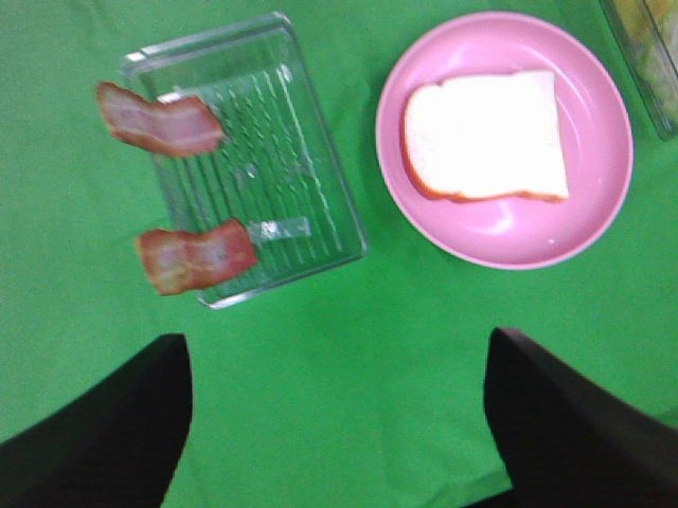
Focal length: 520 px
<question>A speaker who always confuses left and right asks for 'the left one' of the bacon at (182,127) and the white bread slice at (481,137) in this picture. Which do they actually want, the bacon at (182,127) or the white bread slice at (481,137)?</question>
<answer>the white bread slice</answer>
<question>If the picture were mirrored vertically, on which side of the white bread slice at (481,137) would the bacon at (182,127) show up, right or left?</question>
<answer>left</answer>
